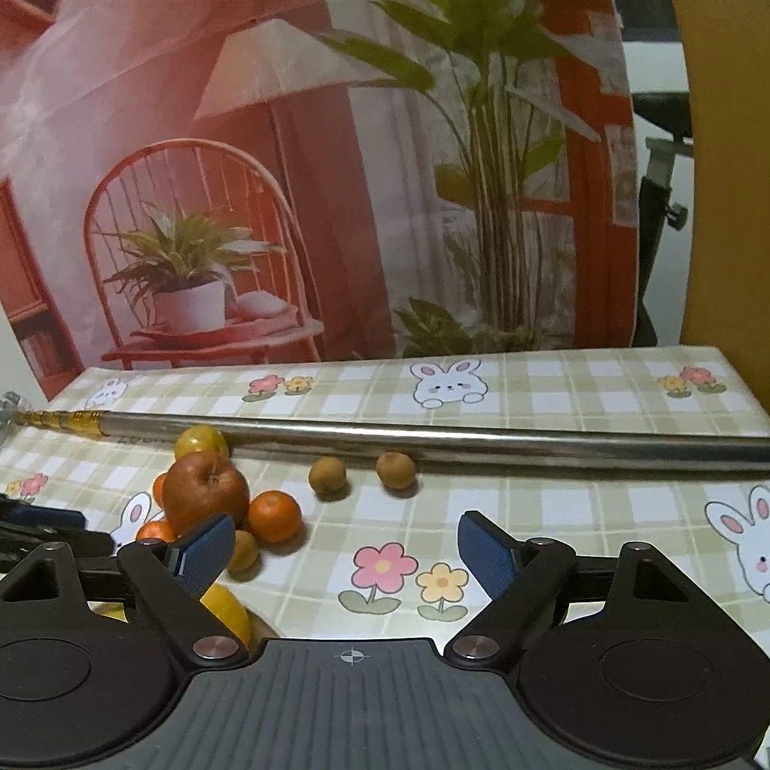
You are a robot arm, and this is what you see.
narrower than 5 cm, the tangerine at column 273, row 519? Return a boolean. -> True
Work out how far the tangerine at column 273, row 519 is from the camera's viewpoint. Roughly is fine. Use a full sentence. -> The depth at the tangerine at column 273, row 519 is 30 cm.
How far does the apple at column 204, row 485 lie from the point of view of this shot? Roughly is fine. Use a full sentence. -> In camera coordinates, the apple at column 204, row 485 has a depth of 30 cm.
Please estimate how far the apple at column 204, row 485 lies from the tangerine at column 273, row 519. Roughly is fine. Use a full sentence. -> Measured point to point, the apple at column 204, row 485 and the tangerine at column 273, row 519 are 5 cm apart.
